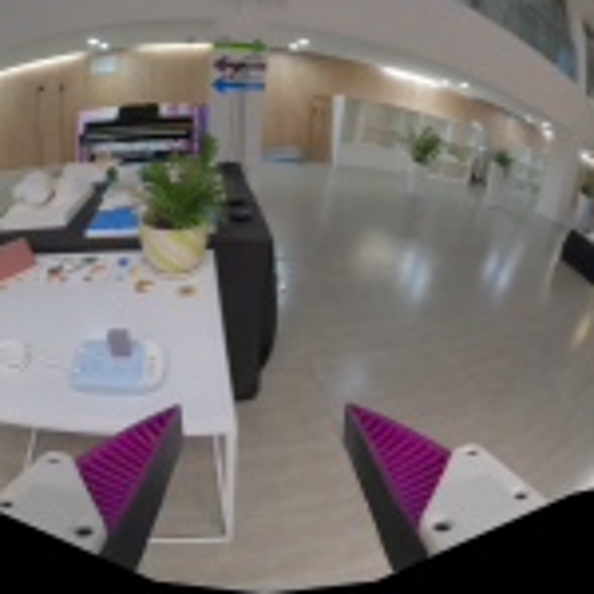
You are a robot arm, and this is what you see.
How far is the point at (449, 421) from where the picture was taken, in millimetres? I'd say 1581mm.
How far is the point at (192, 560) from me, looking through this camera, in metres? The camera is 0.891m from the point at (192, 560).
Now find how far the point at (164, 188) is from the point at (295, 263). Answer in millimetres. I'd say 2091mm.
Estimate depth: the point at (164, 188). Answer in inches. Close to 28.5in.
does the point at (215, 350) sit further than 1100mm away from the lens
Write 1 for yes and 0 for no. 0
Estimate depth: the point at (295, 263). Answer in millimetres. 2795mm, roughly.
